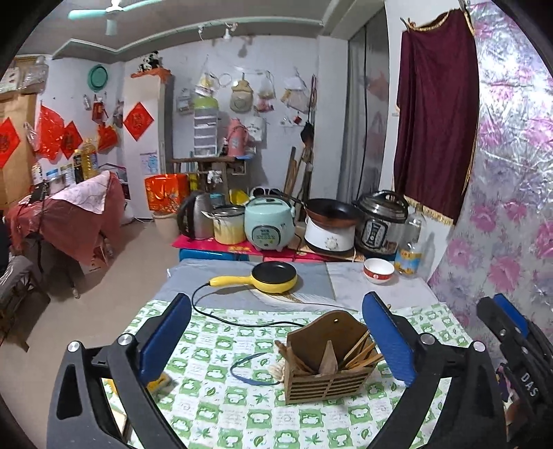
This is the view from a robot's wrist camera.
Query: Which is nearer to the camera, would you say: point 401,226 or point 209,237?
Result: Point 401,226.
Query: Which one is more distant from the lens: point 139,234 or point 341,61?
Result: Point 139,234.
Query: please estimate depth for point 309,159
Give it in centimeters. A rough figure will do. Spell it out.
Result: Two hundred seventeen centimetres.
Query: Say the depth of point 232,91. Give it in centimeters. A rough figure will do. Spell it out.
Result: One hundred eighty-eight centimetres.
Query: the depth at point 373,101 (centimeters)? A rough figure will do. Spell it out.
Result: One hundred eighty-three centimetres.
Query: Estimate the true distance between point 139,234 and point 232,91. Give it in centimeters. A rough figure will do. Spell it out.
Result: One hundred eighty-six centimetres.
